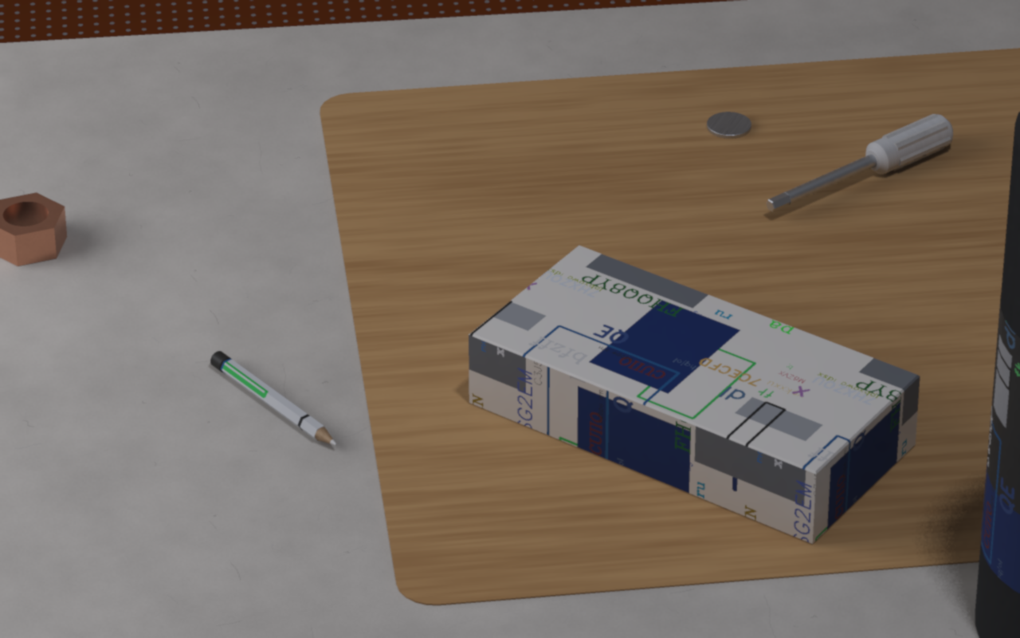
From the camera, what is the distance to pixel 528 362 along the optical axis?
5.555 ft

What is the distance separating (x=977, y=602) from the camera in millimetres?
1596

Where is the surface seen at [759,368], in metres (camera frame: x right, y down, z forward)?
(0.106, 0.021, 1.684)

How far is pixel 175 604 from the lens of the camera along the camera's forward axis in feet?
5.302

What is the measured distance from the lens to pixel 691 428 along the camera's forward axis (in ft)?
5.428

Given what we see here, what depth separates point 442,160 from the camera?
189.0 centimetres

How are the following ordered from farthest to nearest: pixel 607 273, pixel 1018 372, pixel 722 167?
pixel 722 167, pixel 607 273, pixel 1018 372

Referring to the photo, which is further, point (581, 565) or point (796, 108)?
point (796, 108)

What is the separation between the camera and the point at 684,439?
1.660 meters

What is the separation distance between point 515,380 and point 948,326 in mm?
208

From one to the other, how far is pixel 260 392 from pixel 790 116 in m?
0.338

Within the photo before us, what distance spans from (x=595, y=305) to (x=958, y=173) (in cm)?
24.3

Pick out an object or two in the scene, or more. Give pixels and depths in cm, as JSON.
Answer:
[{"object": "screwdriver", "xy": [880, 157], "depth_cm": 186.9}, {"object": "coin", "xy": [729, 124], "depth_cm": 191.2}]

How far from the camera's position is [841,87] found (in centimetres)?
194.5

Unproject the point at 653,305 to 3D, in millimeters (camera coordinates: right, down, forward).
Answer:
(62, -6, 1723)

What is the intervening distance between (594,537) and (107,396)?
23.4 cm

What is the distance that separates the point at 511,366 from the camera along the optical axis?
1.701 m

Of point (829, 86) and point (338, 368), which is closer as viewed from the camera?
point (338, 368)
